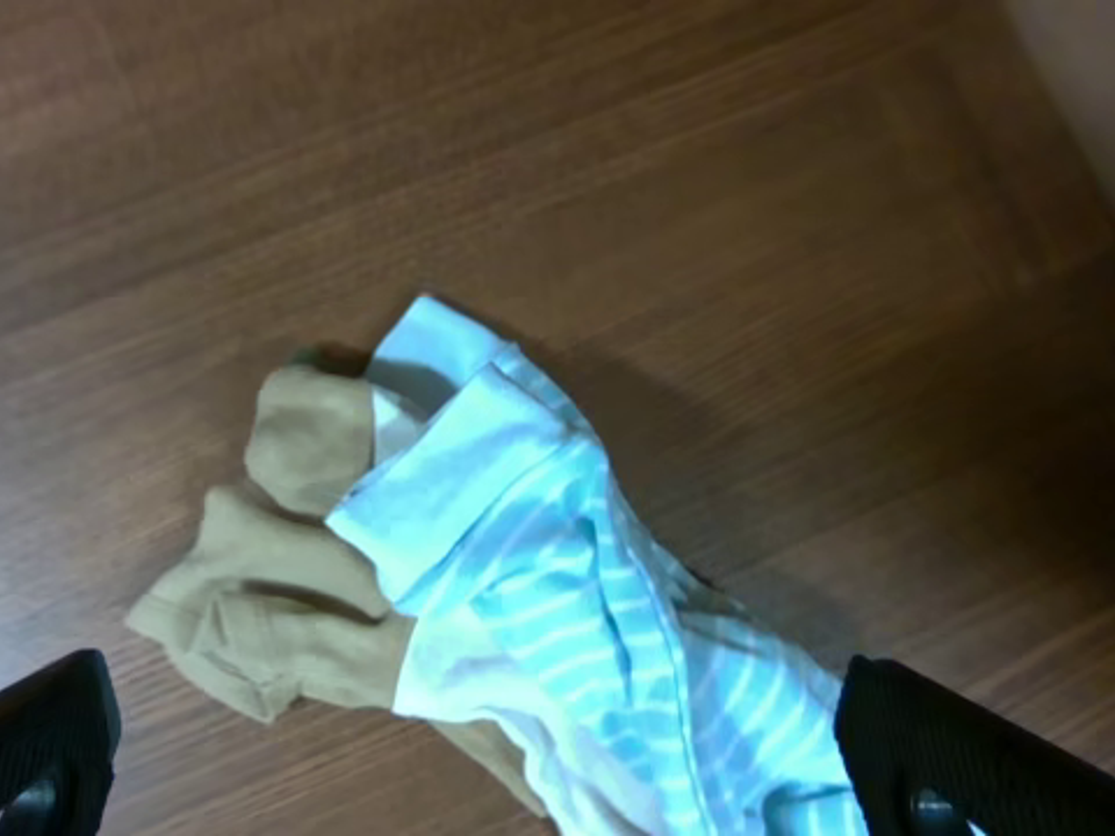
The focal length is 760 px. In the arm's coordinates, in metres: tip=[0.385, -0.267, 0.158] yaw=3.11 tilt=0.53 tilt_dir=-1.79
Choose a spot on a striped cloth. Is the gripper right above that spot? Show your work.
Striped cloth: pixel (498, 532)
Where the gripper would land: (451, 579)
Error right in the image: about 0.014 m
Error up in the image: about 0.012 m
Image right, in the arm's axes = (cos(yaw), sin(yaw)) = (cos(3.11), sin(3.11)) = (-1.000, 0.032)
Image up, in the arm's axes = (-sin(yaw), cos(yaw)) = (-0.032, -1.000)
Move = error right * image right + error up * image up = 0.014 * (-1.000, 0.032) + 0.012 * (-0.032, -1.000) = (-0.014, -0.012) m
Goal = tip + move = (0.385, -0.267) + (-0.014, -0.012) = (0.371, -0.279) m
Length of the move = sqrt((-0.014)^2 + (-0.012)^2) = 0.018 m
Lined up (within 0.02 m)? 0.018 < 0.02, so yes
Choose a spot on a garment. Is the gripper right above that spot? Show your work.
Garment: pixel (265, 614)
Where the gripper would land: (451, 579)
Error right in the image: about -0.055 m
Error up in the image: about -0.013 m
Image right, in the arm's axes = (cos(yaw), sin(yaw)) = (cos(3.11), sin(3.11)) = (-1.000, 0.032)
Image up, in the arm's axes = (-sin(yaw), cos(yaw)) = (-0.032, -1.000)
Move = error right * image right + error up * image up = -0.055 * (-1.000, 0.032) + (-0.013) * (-0.032, -1.000) = (0.055, 0.011) m
Goal = tip + move = (0.385, -0.267) + (0.055, 0.011) = (0.440, -0.256) m
Length of the move = sqrt(0.055^2 + 0.011^2) = 0.056 m
Lined up (within 0.02 m)? 0.056 >= 0.02, so no
